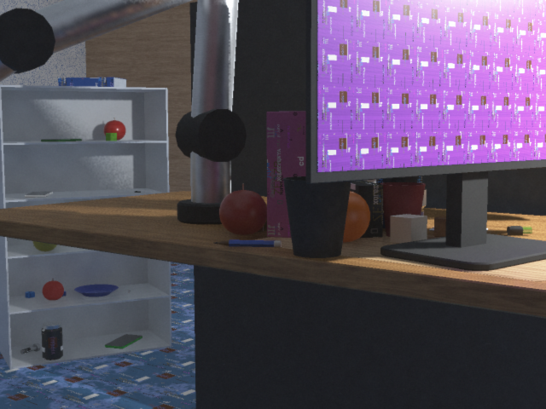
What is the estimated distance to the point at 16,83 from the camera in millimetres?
4562

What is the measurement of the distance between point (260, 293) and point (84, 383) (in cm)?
83.3

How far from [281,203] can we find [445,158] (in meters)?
0.297

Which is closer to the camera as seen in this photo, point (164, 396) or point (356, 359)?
point (356, 359)

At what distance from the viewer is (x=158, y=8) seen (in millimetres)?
1295

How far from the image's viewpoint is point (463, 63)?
0.977 m

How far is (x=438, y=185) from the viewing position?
1.624 metres

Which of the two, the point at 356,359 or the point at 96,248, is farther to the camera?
the point at 356,359

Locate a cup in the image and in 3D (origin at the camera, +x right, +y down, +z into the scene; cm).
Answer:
[401,200], at (19.1, -0.6, 116.4)

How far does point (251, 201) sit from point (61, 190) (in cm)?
184.6

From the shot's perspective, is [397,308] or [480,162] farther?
[397,308]

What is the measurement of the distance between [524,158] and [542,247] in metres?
0.134

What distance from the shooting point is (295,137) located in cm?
116.3

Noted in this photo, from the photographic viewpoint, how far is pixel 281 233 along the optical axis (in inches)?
46.66

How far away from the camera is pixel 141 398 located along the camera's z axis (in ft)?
7.620

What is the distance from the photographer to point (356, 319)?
177.9 cm

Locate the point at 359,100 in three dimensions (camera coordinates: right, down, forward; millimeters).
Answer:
(96, -114, 865)

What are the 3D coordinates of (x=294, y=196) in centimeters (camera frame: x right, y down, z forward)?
(2.8, -1.0, 99.7)

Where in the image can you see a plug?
(518, 230)
